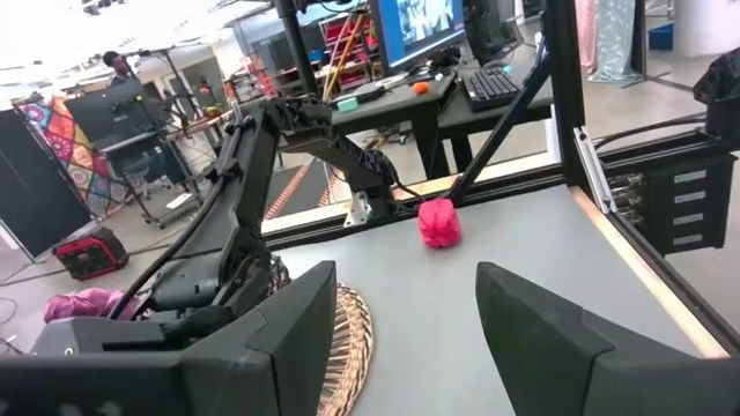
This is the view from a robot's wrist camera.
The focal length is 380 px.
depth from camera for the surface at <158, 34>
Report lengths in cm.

434.6

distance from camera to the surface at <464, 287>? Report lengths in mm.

516

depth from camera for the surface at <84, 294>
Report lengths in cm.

48.4

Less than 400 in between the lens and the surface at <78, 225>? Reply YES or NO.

YES

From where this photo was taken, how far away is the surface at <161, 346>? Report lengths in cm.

22.6

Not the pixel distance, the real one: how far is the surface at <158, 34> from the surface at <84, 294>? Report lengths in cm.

492.6

